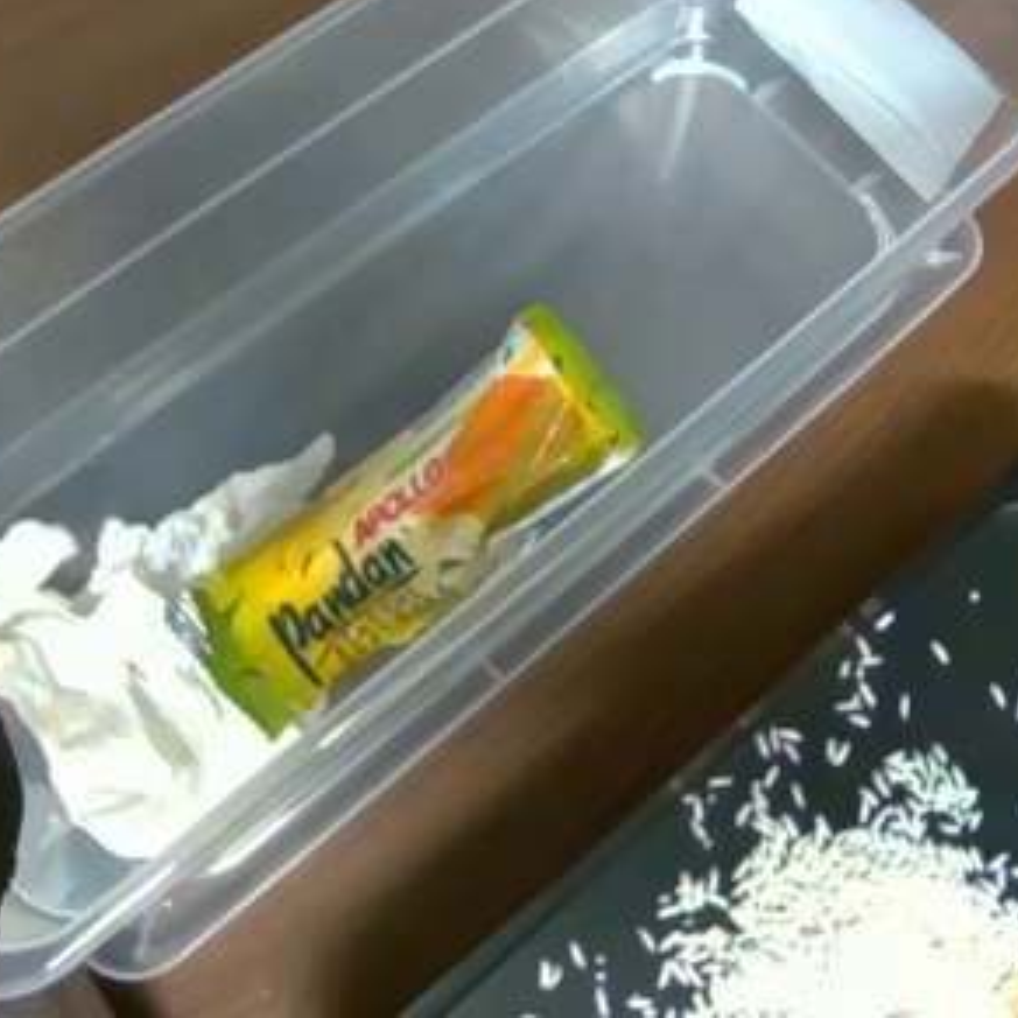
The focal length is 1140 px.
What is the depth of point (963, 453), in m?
0.344
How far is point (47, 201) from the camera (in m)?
0.243
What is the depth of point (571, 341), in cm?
33.2
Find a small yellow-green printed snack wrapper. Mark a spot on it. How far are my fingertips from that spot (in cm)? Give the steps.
Where the fingertips would meet: at (550, 800), depth ≈ 9.5 cm
Small yellow-green printed snack wrapper: at (365, 568), depth ≈ 30.0 cm
Forward = object depth − fingertip depth = 30.0 − 9.5 = 20.5 cm
Right of the fingertips ≈ -4.9 cm
Down from the fingertips ≈ 1.4 cm
Distance = √(forward² + right² + down²) = √(20.5² + (-4.9)² + 1.4²) = 21.1 cm
